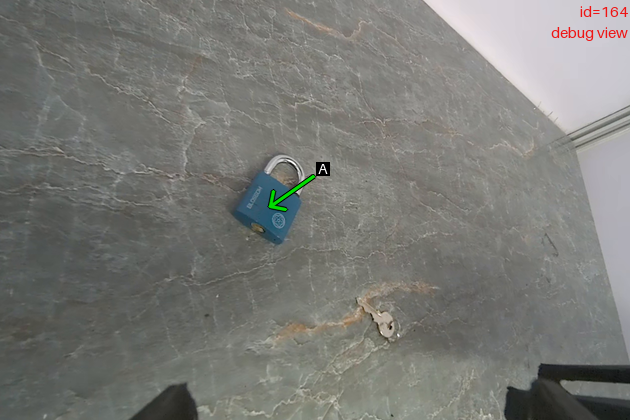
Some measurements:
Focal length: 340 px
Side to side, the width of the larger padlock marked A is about 37 mm.
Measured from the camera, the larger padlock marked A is 230 mm away.
